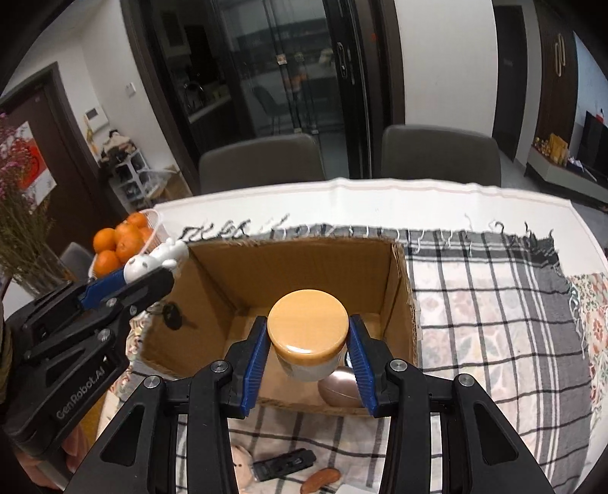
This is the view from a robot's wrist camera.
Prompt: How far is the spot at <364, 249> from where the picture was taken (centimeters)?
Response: From the lens, the spot at <364, 249> is about 22 cm away.

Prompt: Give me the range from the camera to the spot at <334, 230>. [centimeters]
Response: The spot at <334, 230> has a depth from the camera of 44 cm.

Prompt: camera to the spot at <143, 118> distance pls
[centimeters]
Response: Seen from the camera, the spot at <143, 118> lies at a depth of 114 cm.

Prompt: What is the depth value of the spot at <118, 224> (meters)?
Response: The depth of the spot at <118, 224> is 1.48 m.

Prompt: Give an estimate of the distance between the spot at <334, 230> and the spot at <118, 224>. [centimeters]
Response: A string stretched from the spot at <334, 230> to the spot at <118, 224> would measure 196 cm.

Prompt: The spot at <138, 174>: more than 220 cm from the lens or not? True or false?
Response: false

